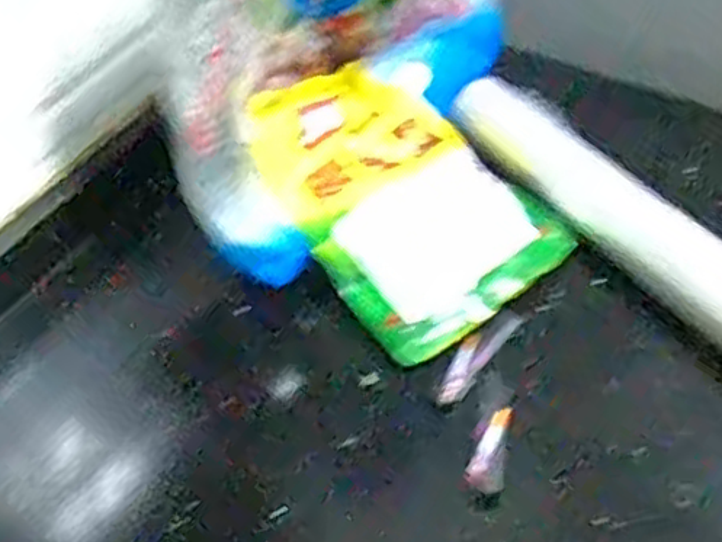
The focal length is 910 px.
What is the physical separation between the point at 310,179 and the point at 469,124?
0.13 m

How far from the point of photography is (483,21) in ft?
2.20

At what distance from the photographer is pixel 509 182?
0.61 m

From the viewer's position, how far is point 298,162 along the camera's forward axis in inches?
23.88

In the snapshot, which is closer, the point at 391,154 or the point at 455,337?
the point at 455,337

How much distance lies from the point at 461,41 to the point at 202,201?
239 mm

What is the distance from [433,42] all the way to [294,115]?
0.14 metres

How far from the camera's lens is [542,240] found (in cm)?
59.2

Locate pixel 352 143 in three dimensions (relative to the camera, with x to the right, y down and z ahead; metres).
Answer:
(-0.006, -0.087, 0.623)

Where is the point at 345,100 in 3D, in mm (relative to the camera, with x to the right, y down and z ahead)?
(-11, -116, 629)

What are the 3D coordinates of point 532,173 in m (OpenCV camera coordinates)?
(0.116, -0.066, 0.618)

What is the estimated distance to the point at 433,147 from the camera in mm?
622

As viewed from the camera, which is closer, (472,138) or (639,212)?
(639,212)

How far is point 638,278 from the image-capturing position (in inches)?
22.46

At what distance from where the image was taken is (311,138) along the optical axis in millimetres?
615

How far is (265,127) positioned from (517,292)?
19.2 centimetres

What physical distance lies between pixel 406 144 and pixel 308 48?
9.1 centimetres

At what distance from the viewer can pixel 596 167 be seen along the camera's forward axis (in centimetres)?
60.0

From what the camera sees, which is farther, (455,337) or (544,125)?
(544,125)

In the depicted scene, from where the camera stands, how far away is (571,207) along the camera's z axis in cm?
59.5

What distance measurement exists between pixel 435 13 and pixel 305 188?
0.18m
